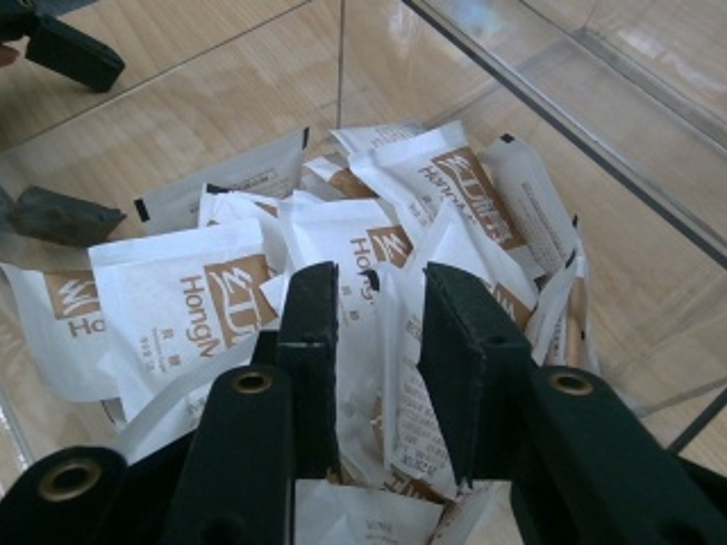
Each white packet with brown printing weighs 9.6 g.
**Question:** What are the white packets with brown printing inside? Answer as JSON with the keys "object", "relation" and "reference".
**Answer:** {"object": "white packets", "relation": "in", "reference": "clear box"}

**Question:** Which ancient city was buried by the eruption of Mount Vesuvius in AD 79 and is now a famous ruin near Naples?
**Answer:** Pompeii

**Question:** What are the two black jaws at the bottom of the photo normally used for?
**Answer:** Gripping and picking things up

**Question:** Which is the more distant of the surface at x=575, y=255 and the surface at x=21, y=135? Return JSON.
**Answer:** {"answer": "surface at x=21, y=135"}

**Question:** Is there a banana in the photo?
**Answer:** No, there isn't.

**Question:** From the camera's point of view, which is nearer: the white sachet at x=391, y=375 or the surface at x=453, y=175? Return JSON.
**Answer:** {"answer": "white sachet at x=391, y=375"}

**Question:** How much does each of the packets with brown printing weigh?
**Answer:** 9.6 g

